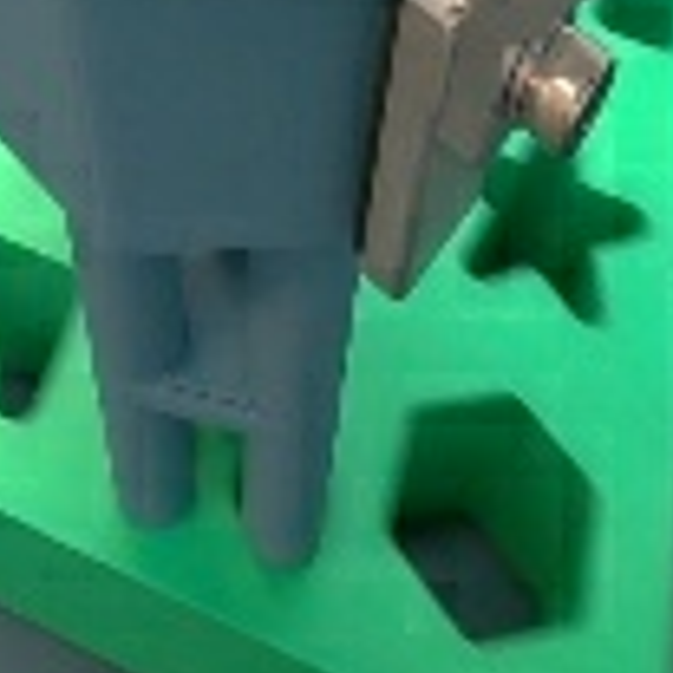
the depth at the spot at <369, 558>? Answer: Around 9.6 inches.
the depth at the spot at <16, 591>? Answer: Around 10.3 inches.
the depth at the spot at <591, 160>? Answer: Around 12.1 inches.
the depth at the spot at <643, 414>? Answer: Around 10.7 inches.
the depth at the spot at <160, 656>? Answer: Around 10.1 inches.
